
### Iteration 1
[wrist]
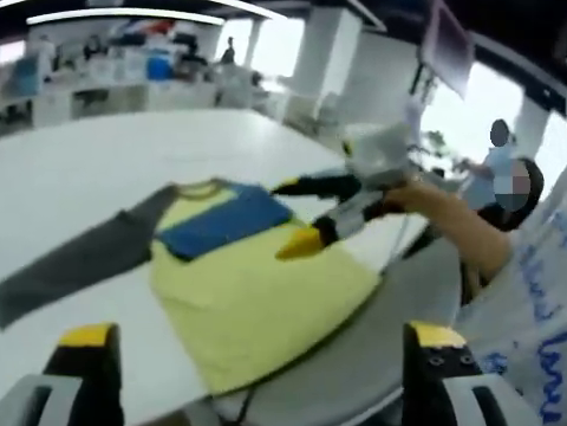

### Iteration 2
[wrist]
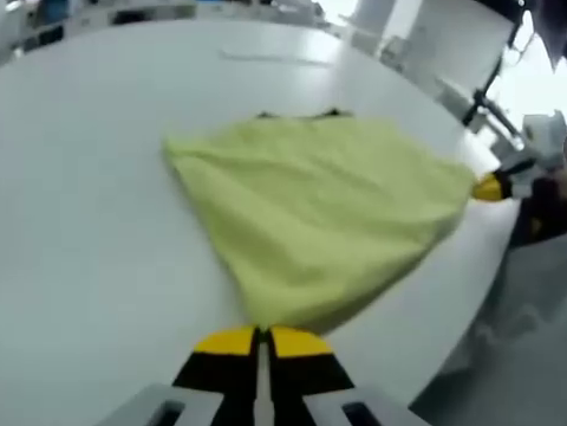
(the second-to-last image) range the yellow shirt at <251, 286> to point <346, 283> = 17.9cm.
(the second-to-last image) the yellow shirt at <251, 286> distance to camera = 37.8cm.
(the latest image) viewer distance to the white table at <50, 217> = 14.1cm.
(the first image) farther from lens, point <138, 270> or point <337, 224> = Point <138, 270>.
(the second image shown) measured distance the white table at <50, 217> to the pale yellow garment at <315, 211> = 22.9cm.
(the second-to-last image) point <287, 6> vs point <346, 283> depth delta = 385.3cm.
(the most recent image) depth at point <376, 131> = 34.6cm.
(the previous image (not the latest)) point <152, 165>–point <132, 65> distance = 210.3cm.
